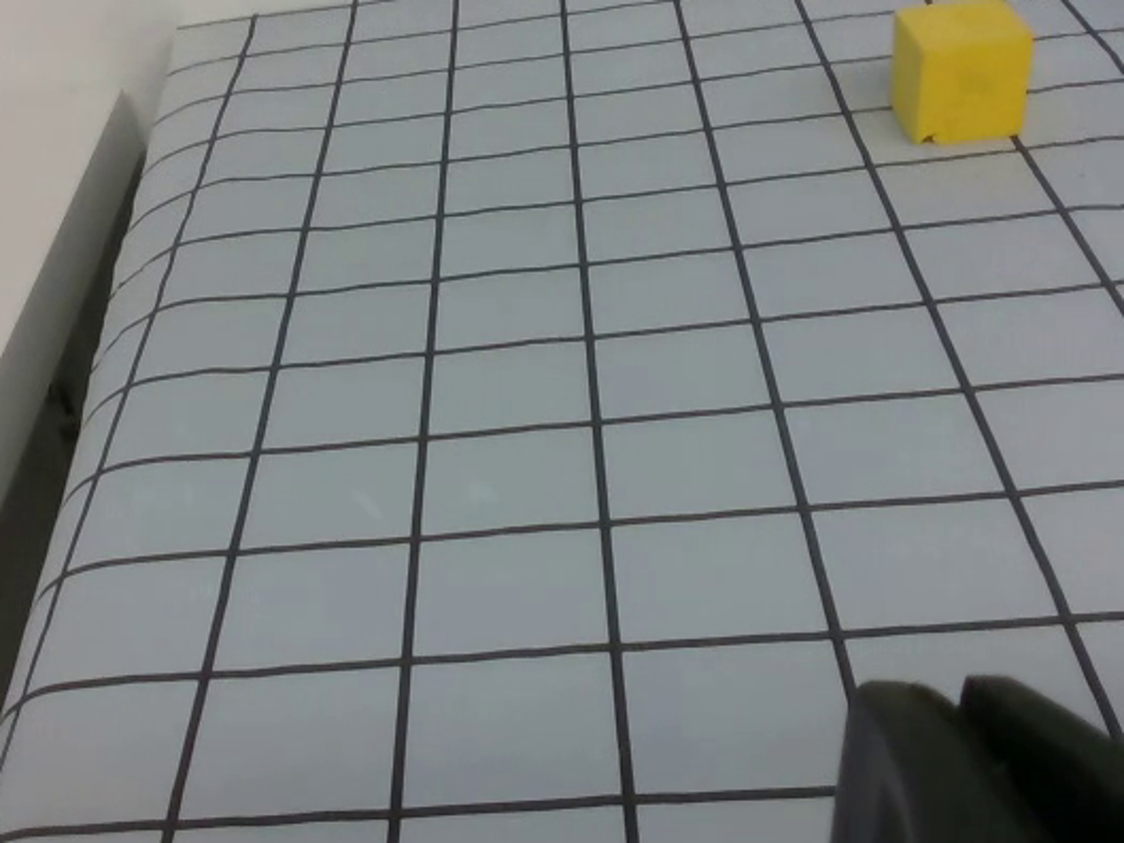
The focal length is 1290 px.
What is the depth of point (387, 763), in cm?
28.0
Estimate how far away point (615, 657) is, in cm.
29.4
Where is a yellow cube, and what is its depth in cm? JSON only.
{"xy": [959, 69], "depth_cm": 42.7}
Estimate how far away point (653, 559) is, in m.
0.32
